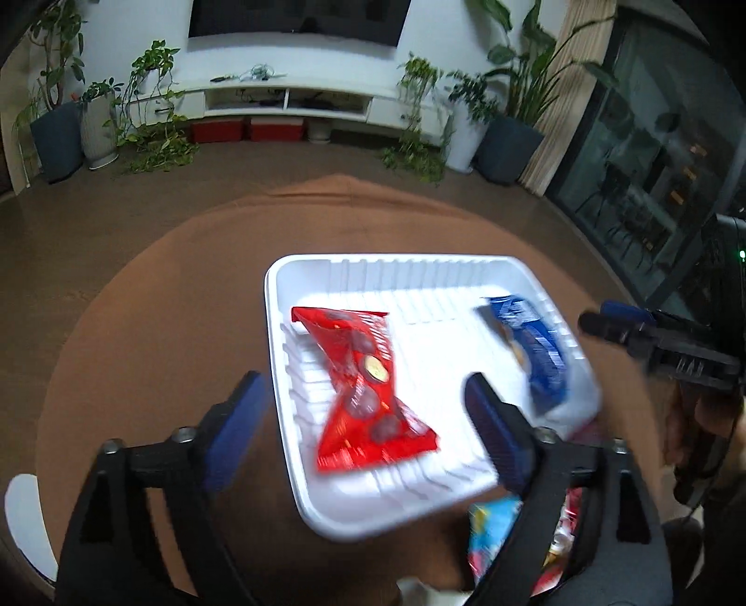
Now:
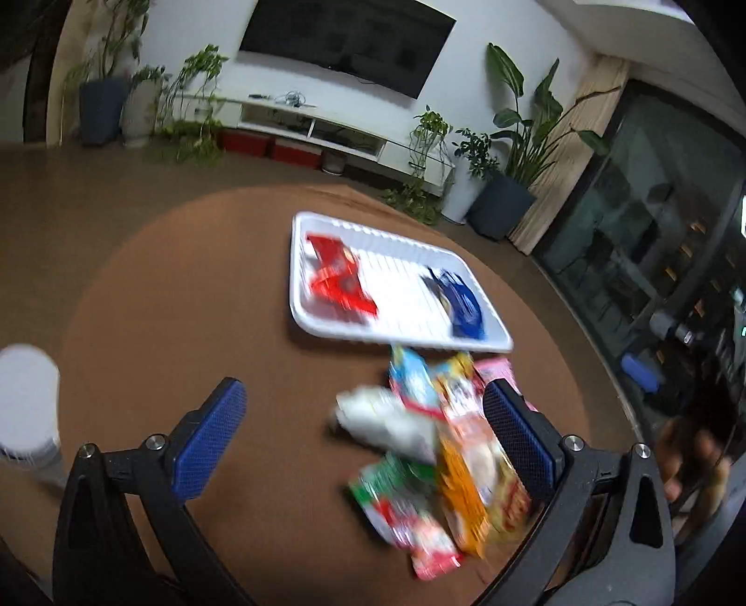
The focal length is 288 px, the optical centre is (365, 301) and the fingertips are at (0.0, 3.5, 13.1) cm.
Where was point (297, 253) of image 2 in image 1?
[282, 367]
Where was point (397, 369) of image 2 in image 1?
[477, 538]
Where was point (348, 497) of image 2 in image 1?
out of view
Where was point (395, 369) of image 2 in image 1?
[475, 539]
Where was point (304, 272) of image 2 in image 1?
[302, 398]
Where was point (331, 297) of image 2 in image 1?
[359, 465]
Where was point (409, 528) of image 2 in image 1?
out of view
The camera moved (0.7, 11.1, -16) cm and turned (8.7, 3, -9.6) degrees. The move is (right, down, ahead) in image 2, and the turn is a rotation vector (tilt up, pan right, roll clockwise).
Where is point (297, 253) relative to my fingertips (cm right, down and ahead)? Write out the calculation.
Same point in image 1: (282, 367)
Lens distortion: small
Without the rotation = (282, 367) rotated by (-8.7, -3, 9.6) degrees = (247, 399)
Parallax in y = 399 - 253 = 146 px
Pixels from centre = 399 - 301 = 98 px
Depth = (focal length * move down - pixels from centre * move ahead) / parallax = (288 * 11.1 - 98 * (-16)) / 146 = (3196.8 - (-1568)) / 146 = 4764.8 / 146 = 32.6 cm
Right of the camera: about -8.0 cm
Down from the camera: about -5.6 cm
From the fingertips = (right, down, depth) - fingertips = (-8.0, -5.6, 32.6) - (0.0, 3.5, 13.1) = (-8.0, -9.1, 19.5) cm
Between the fingers? no
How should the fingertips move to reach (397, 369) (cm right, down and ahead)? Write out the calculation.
Same point in image 1: (477, 538)
Lens distortion: too large to triangulate
Estimated depth: about 25.9 cm
Right of the camera: about 2.9 cm
Down from the camera: about 6.3 cm
From the fingertips = (right, down, depth) - fingertips = (2.9, 6.3, 25.9) - (0.0, 3.5, 13.1) = (2.9, 2.8, 12.8) cm
Between the fingers? no
